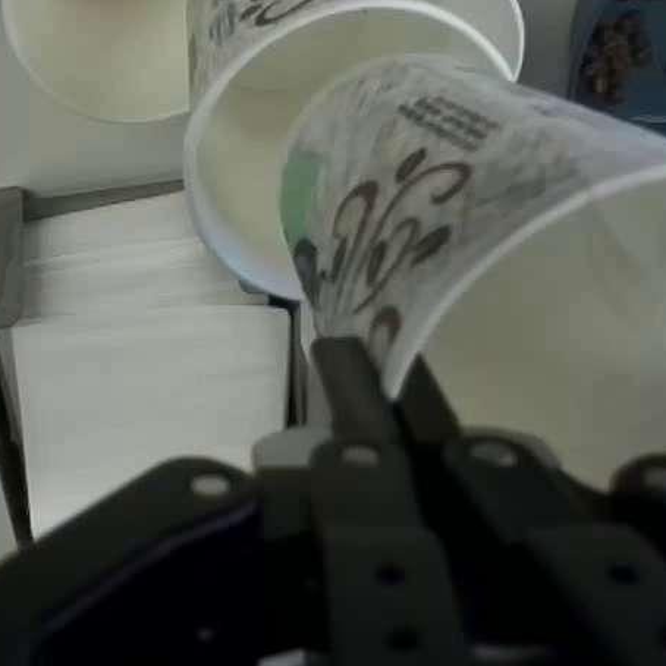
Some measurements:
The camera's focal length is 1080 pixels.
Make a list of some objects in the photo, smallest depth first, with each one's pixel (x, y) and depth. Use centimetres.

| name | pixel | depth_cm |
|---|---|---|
| white paper napkin | [181, 273] | 48.0 |
| white paper napkin | [106, 398] | 49.6 |
| white paper napkin | [163, 217] | 50.9 |

